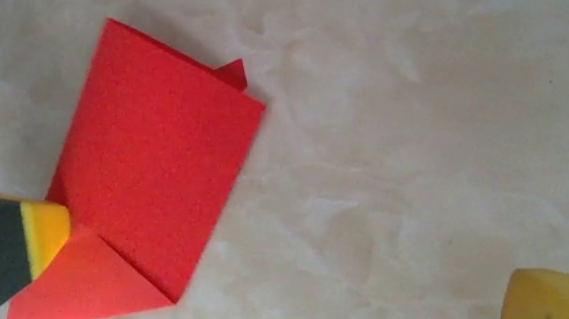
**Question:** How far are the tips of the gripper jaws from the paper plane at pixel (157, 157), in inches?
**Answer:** 6.1 in

